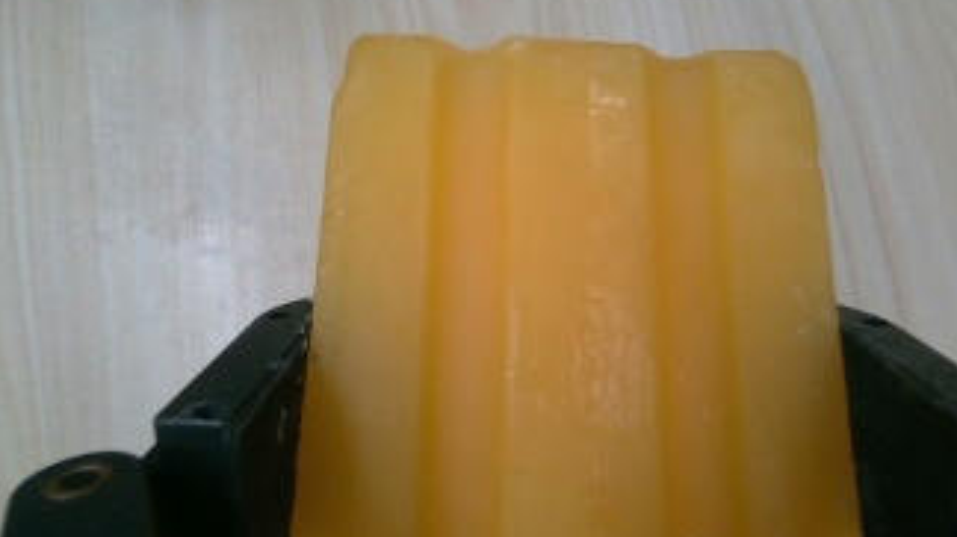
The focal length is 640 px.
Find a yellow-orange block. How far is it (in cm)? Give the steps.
Position in the image: (577, 476)
Endpoints: (314, 339), (837, 339)
Apparent span = 837 - 314 = 523 px
True span ~ 6.5 cm
Distance = focal length * true span / apparent span = 640 * 6.5 / 523 = 8.0 cm
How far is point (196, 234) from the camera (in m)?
0.213
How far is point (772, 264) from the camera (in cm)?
8.1
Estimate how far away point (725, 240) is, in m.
0.081
